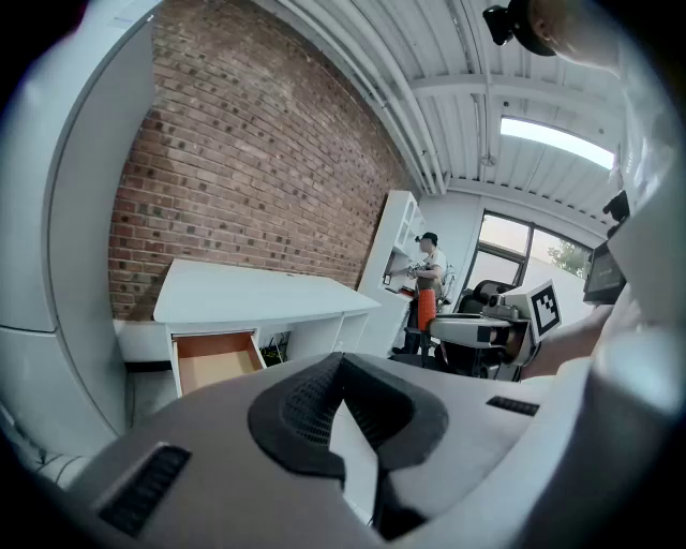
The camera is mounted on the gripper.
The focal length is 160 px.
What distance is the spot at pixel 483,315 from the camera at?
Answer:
Roughly 0.20 metres from the viewpoint.
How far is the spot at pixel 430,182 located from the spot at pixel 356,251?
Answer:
roughly 1.85 metres
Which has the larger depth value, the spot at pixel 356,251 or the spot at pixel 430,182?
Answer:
My answer is the spot at pixel 430,182.
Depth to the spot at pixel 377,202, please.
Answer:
I'd estimate 1.84 metres.
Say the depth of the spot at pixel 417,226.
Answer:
Roughly 2.20 metres.
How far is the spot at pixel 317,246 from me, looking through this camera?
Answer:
Depth: 1.40 metres.
